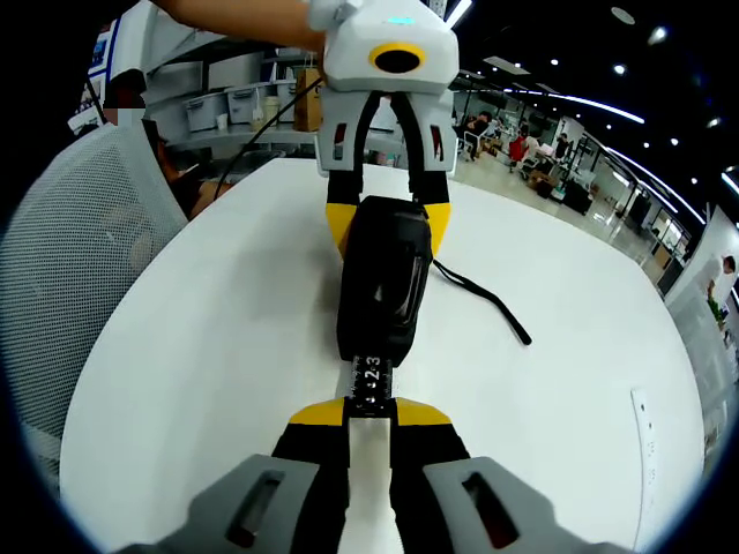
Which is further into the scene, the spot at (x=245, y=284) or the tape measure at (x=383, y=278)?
The spot at (x=245, y=284)
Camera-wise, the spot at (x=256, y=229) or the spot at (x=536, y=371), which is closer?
The spot at (x=536, y=371)
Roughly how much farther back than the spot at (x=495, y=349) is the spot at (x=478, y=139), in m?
3.500 metres
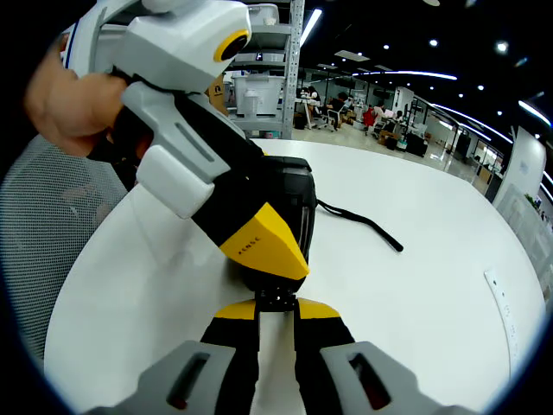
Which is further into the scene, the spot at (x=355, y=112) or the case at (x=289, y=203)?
The spot at (x=355, y=112)
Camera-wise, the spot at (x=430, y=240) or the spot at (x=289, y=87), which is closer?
The spot at (x=430, y=240)
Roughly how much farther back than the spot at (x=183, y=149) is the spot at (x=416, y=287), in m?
0.077 metres
